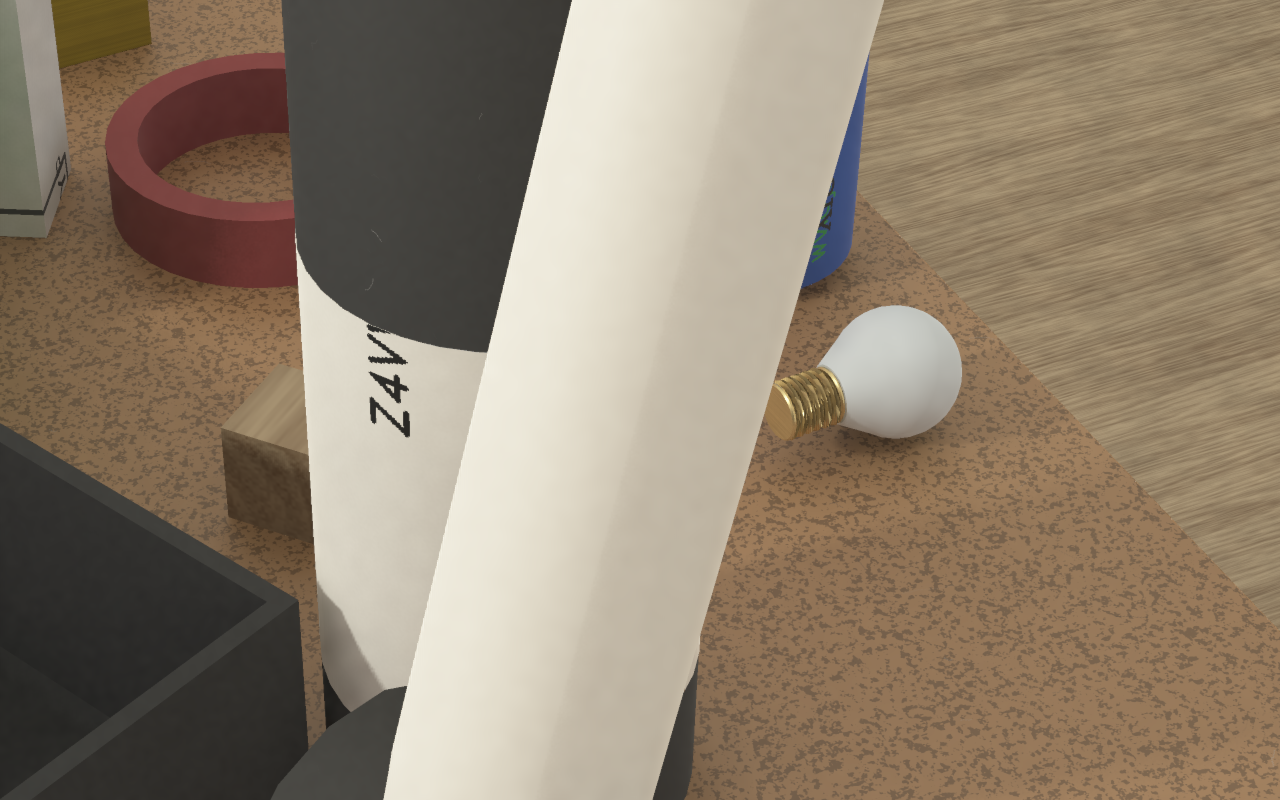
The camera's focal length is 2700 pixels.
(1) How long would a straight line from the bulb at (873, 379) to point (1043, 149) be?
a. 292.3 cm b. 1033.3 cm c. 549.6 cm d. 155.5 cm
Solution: d
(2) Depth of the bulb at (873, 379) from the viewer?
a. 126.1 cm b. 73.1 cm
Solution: b
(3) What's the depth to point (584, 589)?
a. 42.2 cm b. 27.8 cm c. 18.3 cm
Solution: a
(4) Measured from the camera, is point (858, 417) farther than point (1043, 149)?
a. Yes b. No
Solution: b
